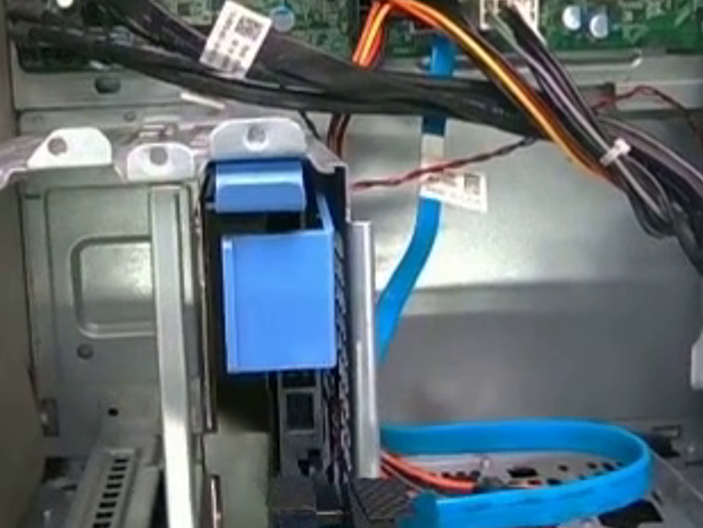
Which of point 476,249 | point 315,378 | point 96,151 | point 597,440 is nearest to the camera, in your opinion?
point 96,151

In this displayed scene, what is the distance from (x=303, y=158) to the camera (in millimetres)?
168

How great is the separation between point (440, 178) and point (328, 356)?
0.106 m

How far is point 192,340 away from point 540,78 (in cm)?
14.0

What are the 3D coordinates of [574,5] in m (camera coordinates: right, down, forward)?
(0.074, -0.086, 0.300)

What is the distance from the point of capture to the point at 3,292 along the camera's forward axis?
0.279 metres

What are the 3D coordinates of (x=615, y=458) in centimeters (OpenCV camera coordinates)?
(5.6, 4.1, 20.3)

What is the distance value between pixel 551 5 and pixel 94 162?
0.197 meters

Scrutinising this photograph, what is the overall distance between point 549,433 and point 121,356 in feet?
0.577

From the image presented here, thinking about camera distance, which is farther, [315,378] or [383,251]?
[383,251]

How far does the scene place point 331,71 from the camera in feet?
0.780

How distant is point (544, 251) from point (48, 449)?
0.642 feet

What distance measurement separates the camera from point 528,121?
264mm

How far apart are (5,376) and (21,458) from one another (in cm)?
3.0

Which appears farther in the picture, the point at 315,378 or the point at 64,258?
the point at 64,258

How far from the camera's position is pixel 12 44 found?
27.3 centimetres

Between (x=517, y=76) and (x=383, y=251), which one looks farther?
(x=383, y=251)

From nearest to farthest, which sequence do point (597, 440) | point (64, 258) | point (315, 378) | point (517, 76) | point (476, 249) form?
point (315, 378) < point (597, 440) < point (517, 76) < point (64, 258) < point (476, 249)

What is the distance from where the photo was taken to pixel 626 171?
26.2 cm

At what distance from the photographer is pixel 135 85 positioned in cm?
30.5

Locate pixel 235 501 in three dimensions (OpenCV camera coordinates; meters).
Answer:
(-0.024, 0.047, 0.185)

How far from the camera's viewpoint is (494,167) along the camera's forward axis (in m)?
0.335

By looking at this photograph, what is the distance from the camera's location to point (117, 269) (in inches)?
12.62
